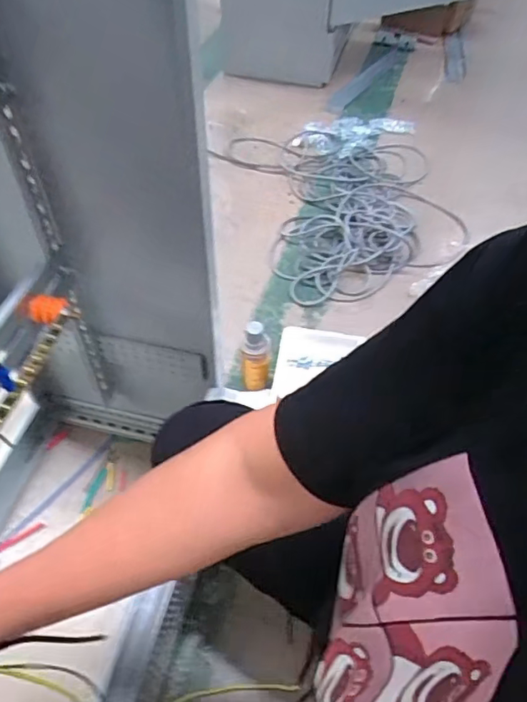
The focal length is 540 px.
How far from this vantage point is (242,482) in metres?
0.365

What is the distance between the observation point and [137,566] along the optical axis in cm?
36.9

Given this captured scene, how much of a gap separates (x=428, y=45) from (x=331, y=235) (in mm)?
1390

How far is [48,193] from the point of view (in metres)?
0.643

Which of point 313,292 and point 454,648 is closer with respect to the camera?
point 454,648

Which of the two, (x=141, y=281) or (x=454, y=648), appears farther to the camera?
(x=141, y=281)

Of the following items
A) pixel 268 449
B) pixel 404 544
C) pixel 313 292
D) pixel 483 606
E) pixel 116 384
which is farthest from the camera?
pixel 313 292

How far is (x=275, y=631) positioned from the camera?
0.814 metres

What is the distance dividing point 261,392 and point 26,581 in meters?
0.720

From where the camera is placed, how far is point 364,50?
7.242ft

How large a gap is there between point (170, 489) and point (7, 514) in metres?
0.686

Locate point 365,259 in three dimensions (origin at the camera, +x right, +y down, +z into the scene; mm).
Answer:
(247, -221, 1296)

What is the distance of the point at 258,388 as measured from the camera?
42.20 inches

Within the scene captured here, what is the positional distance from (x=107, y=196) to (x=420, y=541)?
1.862 ft

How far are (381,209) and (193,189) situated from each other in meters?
0.893

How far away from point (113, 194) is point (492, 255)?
1.641 ft

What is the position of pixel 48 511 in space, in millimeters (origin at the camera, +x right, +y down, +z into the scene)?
(-371, 278, 931)

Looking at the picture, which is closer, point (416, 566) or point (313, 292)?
point (416, 566)

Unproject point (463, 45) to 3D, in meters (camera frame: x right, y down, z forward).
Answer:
(0.790, -1.207, 2.123)

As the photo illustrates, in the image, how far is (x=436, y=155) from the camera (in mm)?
1620

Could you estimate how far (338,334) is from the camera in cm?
112.2

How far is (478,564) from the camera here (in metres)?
0.226

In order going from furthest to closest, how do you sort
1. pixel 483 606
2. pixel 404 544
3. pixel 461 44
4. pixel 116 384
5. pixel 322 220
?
pixel 461 44
pixel 322 220
pixel 116 384
pixel 404 544
pixel 483 606
